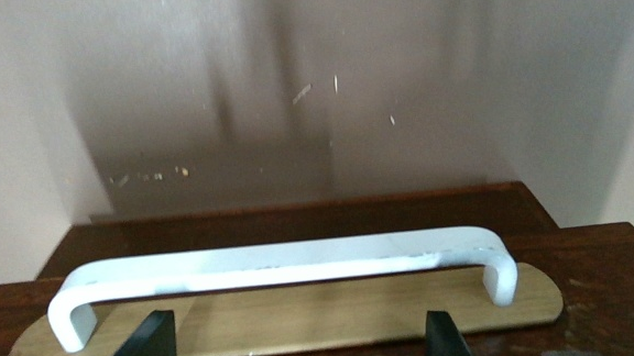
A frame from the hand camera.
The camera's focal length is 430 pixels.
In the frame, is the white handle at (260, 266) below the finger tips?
No.
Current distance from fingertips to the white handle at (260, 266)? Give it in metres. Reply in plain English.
About 0.030 meters.
